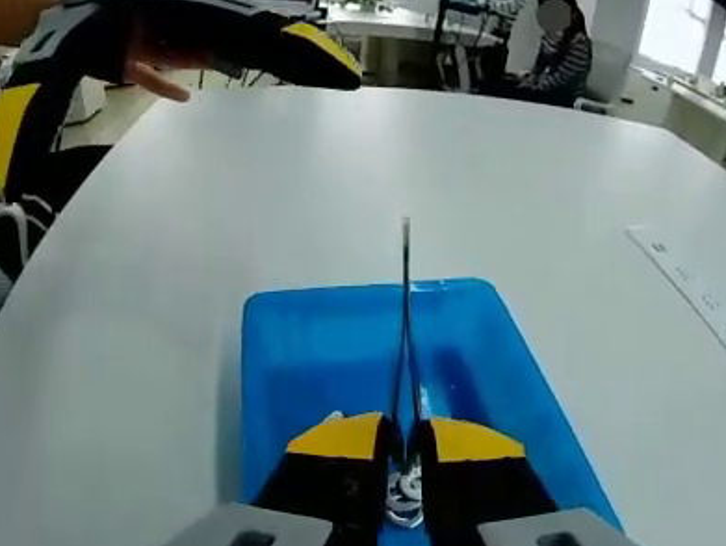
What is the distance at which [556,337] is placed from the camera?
0.23 metres

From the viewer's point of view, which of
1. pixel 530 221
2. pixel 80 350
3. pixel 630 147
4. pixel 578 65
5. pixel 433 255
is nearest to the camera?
pixel 80 350

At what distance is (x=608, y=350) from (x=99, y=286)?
35.8 centimetres

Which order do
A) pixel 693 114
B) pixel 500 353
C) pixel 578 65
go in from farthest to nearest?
pixel 693 114 > pixel 578 65 > pixel 500 353

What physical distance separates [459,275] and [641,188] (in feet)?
1.21

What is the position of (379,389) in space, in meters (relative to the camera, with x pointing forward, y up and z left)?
(0.198, -0.061, -0.008)

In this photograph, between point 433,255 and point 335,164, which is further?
point 335,164

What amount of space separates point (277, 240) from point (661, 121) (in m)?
3.09

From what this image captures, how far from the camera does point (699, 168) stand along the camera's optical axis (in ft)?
1.83

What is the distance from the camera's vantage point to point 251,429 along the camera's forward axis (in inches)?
5.14

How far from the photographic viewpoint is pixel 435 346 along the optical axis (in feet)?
0.69

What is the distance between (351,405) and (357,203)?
199 mm

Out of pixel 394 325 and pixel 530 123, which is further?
pixel 530 123

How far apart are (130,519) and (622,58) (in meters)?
2.63

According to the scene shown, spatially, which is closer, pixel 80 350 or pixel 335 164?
pixel 80 350

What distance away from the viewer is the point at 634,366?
0.21m

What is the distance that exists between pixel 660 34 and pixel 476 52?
3.65m

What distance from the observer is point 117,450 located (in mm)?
156

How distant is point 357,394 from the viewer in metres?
0.20

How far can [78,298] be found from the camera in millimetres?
227

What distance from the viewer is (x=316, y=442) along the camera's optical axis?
0.09 metres

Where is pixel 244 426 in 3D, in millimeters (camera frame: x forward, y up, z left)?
(130, -55, 44)

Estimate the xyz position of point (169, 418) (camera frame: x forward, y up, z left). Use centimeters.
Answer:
(17.6, -7.6, 10.1)
